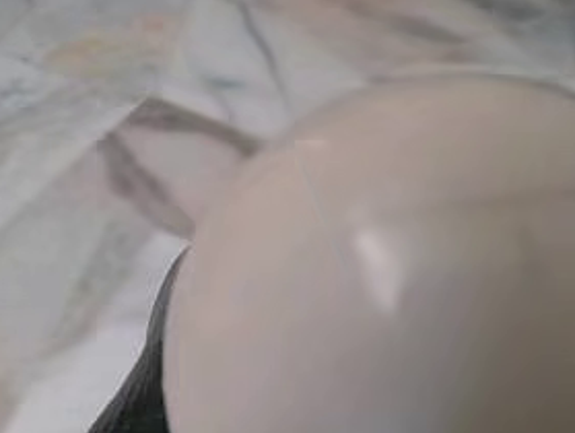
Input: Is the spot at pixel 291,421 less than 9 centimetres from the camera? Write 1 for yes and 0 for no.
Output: 1
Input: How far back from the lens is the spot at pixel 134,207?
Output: Approximately 111.0 centimetres
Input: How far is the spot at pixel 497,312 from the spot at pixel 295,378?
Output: Approximately 1.6 centimetres
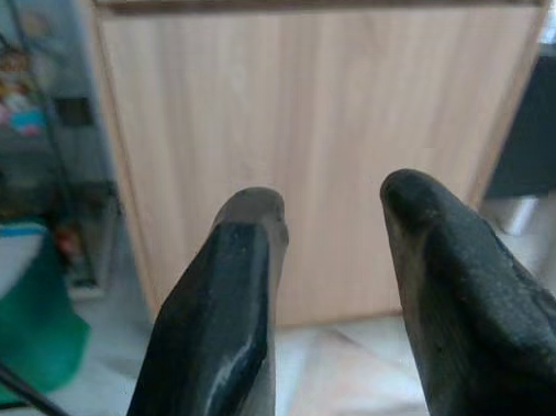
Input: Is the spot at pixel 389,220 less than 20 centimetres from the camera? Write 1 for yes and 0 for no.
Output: 1
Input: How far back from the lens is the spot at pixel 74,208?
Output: Approximately 84.8 centimetres
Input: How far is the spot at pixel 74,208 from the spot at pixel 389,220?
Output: Approximately 86.1 centimetres
